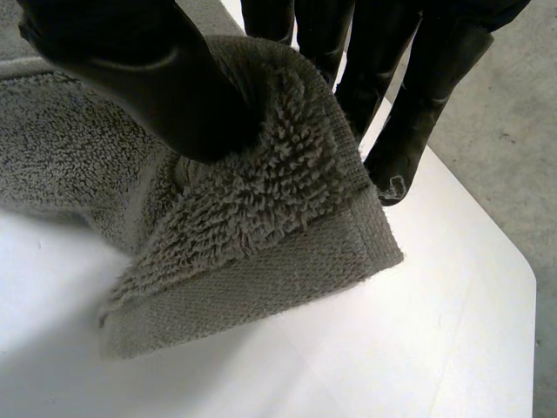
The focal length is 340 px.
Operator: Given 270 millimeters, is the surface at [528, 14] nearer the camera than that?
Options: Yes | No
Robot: No
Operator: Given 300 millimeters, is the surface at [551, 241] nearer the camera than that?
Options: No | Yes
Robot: No
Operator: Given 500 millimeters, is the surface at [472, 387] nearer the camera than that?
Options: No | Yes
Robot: Yes
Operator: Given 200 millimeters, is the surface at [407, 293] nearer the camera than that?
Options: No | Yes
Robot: No
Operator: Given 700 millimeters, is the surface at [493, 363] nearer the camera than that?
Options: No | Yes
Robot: Yes
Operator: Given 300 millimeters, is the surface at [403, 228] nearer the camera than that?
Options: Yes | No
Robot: No
